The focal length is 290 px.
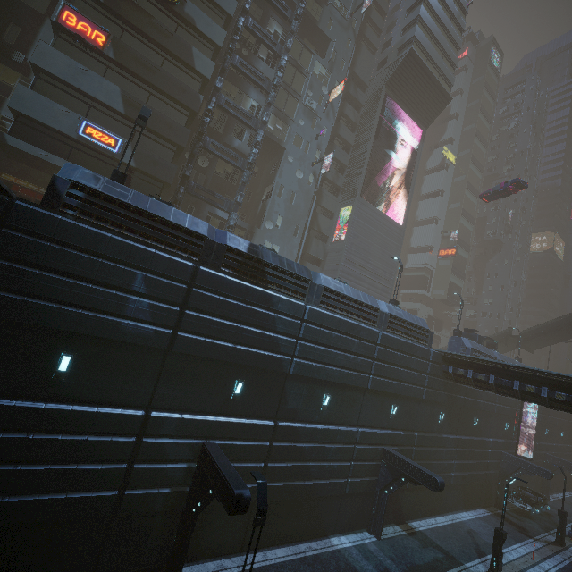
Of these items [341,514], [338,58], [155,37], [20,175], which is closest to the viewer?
[341,514]

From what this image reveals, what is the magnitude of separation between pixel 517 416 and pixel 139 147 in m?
41.6

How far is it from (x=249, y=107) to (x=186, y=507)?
3015 centimetres

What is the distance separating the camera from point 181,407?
1179 cm

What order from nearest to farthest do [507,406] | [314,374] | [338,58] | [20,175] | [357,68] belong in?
[314,374] < [20,175] < [507,406] < [338,58] < [357,68]

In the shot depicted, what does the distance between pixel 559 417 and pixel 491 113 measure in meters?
61.5

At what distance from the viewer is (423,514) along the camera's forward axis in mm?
20906

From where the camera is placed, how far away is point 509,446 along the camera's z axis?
28375 mm

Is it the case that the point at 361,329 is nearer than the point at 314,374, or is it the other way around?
the point at 314,374

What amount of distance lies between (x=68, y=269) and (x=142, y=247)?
7.93ft

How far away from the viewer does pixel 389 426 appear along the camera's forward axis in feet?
61.8

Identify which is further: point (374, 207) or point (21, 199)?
point (374, 207)

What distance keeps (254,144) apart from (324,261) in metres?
14.7

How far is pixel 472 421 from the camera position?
974 inches

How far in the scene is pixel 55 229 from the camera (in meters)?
9.42

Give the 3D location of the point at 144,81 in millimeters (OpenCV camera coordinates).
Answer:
(-9759, -14069, 19703)

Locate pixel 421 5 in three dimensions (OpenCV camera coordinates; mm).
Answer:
(16052, -33218, 33906)

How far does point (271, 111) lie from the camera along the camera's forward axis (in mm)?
25750

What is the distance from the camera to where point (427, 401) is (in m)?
21.2

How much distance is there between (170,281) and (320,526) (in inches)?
612

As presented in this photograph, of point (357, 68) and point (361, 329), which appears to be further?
point (357, 68)

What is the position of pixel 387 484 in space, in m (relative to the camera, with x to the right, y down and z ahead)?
(6.16, 12.07, 17.36)

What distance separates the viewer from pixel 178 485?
460 inches
